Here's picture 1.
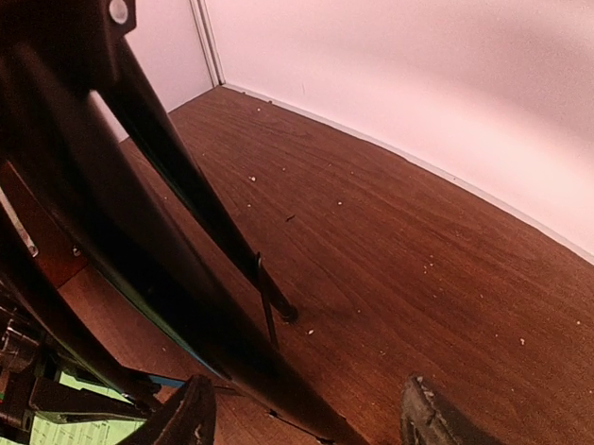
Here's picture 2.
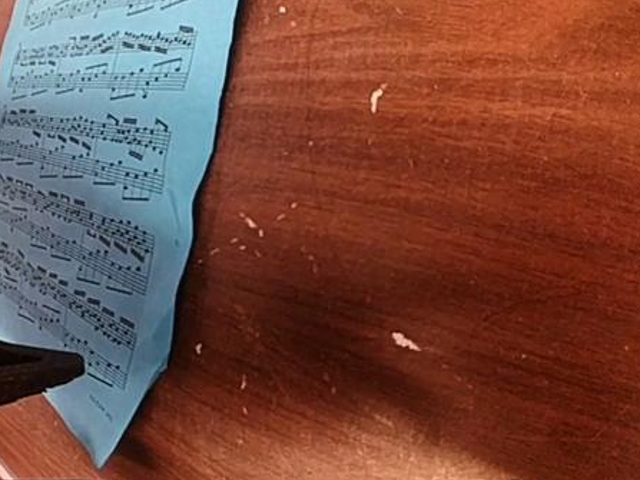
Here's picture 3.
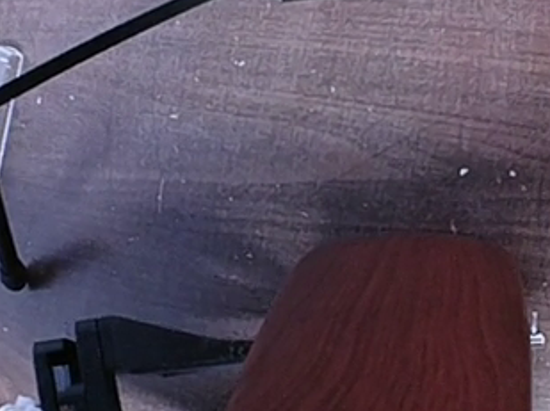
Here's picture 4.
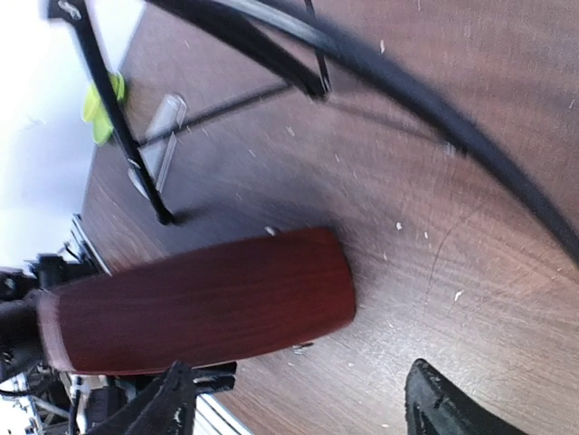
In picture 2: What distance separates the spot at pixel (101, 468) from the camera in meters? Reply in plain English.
The depth is 0.200 meters.
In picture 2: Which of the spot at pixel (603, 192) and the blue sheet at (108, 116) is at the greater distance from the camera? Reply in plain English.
It would be the blue sheet at (108, 116).
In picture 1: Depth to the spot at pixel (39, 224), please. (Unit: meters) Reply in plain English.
The depth is 0.330 meters.
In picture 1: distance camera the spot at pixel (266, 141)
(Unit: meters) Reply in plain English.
Maybe 0.535 meters.
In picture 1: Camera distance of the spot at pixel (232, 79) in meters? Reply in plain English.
The spot at pixel (232, 79) sits about 0.744 meters away.
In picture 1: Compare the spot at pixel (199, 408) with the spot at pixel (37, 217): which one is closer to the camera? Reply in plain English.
Closer: the spot at pixel (199, 408)
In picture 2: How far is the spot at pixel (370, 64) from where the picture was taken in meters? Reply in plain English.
Somewhere near 0.136 meters.
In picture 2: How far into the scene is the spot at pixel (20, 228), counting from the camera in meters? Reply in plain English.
That's 0.233 meters.
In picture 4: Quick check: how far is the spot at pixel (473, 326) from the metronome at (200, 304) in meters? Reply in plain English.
About 0.180 meters, straight-line.
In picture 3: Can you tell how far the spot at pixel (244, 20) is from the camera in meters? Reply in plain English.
Estimated at 0.314 meters.
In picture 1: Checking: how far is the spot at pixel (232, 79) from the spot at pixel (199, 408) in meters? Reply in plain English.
My estimate is 0.793 meters.
